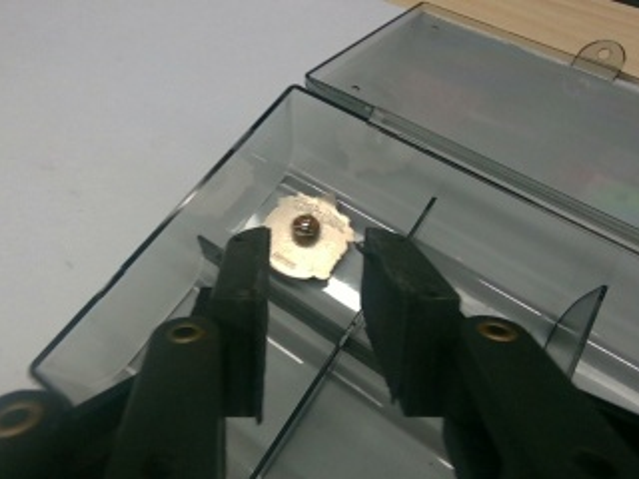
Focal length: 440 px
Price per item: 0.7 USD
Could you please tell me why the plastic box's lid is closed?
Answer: The lid is actually open, not closed.
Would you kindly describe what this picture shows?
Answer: Two dark gripper fingers reach over an open, see-through plastic box with dividers, which has a pale, uneven-edged round piece with a brown centre inside.
Which is farther from the spot the photo was taken from, the open box @ (156, 260) or point (304, 178)?
Answer: point (304, 178)
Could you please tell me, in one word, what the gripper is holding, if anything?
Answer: Nothing
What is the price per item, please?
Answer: 0.7 USD per item
